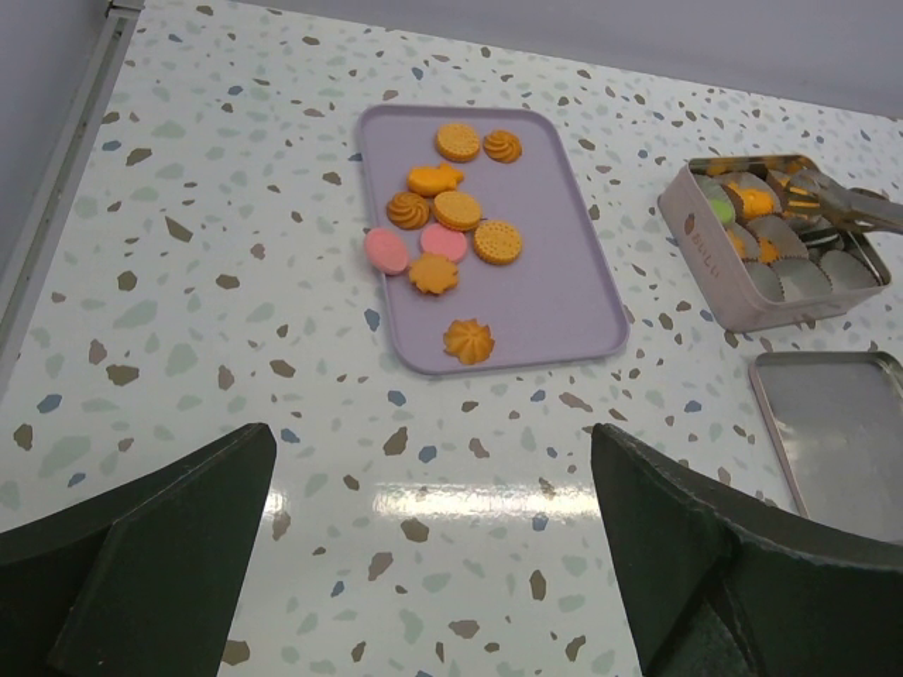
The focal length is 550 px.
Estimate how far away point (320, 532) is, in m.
0.383
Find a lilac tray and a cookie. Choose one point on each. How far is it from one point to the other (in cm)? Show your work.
Lilac tray: at (550, 306), depth ~ 51.1 cm
Cookie: at (456, 210), depth ~ 51.5 cm
Gap in the image plane ~ 12.6 cm
Depth gap = 51.5 - 51.1 = 0.4 cm
Straight-line distance = sqrt(gap in the image plane**2 + depth gap**2) = sqrt(12.6**2 + 0.4**2) = 12.6 cm
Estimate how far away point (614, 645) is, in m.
0.391
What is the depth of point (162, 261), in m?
0.449
